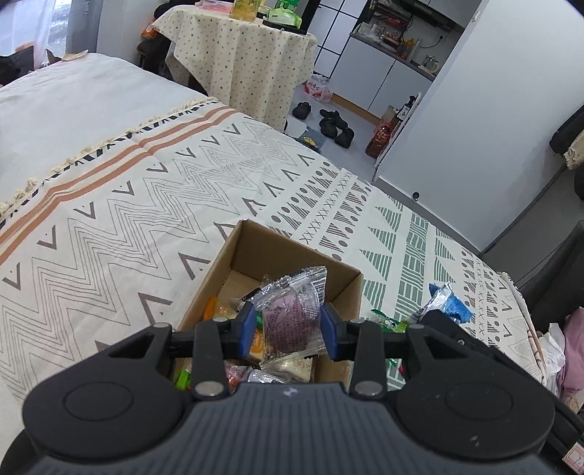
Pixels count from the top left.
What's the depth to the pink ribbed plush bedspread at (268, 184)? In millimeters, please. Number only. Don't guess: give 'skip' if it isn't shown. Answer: skip
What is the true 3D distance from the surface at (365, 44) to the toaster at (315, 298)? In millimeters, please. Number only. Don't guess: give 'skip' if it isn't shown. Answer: skip
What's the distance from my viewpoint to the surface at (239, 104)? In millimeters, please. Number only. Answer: 792
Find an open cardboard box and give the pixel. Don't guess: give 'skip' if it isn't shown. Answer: (252, 251)
